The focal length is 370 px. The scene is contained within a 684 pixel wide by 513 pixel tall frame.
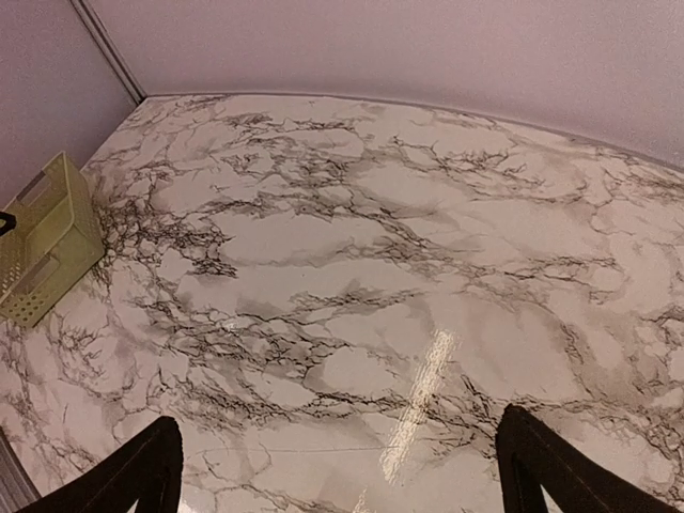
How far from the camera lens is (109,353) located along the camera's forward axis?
383 millimetres

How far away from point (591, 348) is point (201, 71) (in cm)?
77.0

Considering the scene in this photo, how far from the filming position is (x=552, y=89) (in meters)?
0.380

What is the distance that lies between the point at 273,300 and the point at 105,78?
77.3 cm

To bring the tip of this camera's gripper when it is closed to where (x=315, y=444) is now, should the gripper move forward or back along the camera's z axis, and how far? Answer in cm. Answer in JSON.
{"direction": "forward", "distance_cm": 19.0}

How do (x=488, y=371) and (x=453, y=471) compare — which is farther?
(x=488, y=371)

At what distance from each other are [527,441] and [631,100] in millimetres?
465

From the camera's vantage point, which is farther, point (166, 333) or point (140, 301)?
point (140, 301)

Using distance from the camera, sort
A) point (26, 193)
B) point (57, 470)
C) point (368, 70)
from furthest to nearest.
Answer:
point (26, 193)
point (368, 70)
point (57, 470)

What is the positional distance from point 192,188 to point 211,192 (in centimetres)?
3.9

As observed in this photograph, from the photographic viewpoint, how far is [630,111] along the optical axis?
0.334m

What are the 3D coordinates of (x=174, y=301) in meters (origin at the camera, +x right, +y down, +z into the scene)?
(-0.184, 0.056, 0.400)

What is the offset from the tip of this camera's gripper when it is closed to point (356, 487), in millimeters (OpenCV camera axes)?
(18, 137, 163)

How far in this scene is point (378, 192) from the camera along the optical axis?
415mm

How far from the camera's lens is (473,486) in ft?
0.770

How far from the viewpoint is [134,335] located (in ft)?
1.276

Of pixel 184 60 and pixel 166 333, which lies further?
pixel 184 60

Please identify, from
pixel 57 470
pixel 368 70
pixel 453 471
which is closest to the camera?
pixel 453 471

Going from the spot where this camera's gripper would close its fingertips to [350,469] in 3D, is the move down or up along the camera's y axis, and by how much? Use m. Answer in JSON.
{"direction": "down", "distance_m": 0.125}

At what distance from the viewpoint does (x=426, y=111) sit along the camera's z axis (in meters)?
0.475

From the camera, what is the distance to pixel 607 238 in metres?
0.312

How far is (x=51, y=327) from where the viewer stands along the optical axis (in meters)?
0.432

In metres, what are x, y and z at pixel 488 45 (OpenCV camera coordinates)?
(0.193, -0.257, 0.379)

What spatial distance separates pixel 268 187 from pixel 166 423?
1.304 ft

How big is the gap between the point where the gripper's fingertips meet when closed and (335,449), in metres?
0.216

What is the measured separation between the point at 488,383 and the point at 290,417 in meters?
0.173

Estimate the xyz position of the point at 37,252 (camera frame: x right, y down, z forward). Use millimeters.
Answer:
(-556, -1, 541)
